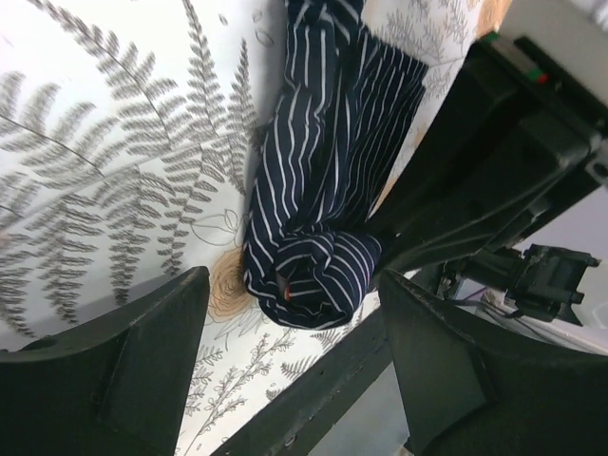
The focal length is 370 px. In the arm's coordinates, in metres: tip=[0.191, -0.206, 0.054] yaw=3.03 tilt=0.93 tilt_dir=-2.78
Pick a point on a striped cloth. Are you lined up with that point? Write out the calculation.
Striped cloth: pixel (353, 90)
Where the gripper would land if it went straight down: (231, 245)
Offset right in the image ≈ 0.069 m
Offset up in the image ≈ 0.061 m
Image right, in the arm's axes = (cos(yaw), sin(yaw)) = (cos(3.03), sin(3.03)) = (-0.994, 0.111)
Image up, in the arm's axes = (-sin(yaw), cos(yaw)) = (-0.111, -0.994)
Move = offset right × image right + offset up × image up = 0.069 × (-0.994, 0.111) + 0.061 × (-0.111, -0.994) = (-0.075, -0.053) m
Goal = tip + move = (0.191, -0.206) + (-0.075, -0.053) = (0.116, -0.259) m
Length of the move = √((-0.075)² + (-0.053)²) = 0.092 m
Lined up (within 0.02 m)? 0.092 ≥ 0.02, so no
